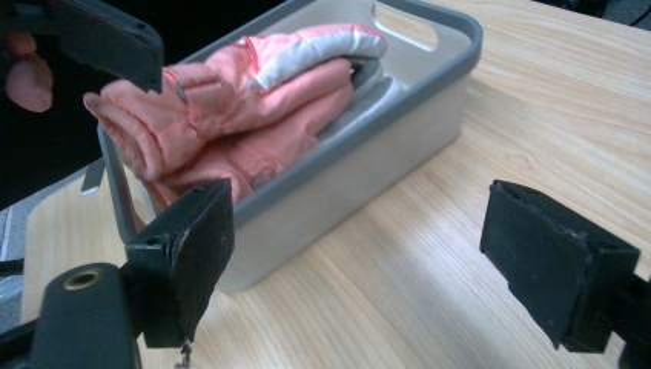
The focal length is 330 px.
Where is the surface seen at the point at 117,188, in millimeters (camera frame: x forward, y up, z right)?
(223, -3, -139)

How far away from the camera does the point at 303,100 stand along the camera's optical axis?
8.83 inches

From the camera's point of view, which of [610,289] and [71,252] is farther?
[71,252]

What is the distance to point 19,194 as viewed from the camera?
1130 mm

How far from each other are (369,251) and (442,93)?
12.1 cm

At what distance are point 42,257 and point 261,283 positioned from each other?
0.783 feet

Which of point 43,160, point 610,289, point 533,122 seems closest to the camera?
point 610,289

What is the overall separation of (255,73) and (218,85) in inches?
1.22

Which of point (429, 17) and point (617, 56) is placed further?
point (617, 56)

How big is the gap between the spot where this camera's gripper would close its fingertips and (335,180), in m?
0.107

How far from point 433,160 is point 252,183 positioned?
0.491ft

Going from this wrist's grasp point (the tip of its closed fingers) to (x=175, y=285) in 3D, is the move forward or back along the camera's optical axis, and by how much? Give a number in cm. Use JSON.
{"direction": "back", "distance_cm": 4.9}

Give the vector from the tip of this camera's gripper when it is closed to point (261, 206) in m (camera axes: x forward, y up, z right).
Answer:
(0.075, -0.006, -0.044)

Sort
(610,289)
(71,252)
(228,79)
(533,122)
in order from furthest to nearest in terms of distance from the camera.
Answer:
1. (71,252)
2. (533,122)
3. (228,79)
4. (610,289)

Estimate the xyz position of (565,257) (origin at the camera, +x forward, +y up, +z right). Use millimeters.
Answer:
(65, -14, 47)

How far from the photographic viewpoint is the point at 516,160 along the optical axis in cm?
25.6

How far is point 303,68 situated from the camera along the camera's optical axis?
8.56 inches

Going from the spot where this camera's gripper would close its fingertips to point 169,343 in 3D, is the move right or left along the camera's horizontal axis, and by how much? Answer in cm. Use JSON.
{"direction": "left", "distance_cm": 3.9}

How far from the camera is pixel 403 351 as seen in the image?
0.651 ft

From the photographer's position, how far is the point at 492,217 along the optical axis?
0.081 meters

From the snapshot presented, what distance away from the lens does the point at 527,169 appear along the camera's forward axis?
0.249 m

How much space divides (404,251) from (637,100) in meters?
0.222

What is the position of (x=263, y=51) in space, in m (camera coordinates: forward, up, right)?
(0.218, 0.087, -0.040)

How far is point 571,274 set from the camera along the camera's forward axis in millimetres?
63

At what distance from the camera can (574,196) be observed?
0.228 meters

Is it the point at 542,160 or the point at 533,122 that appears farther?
the point at 533,122

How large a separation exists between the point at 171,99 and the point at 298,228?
0.112 metres
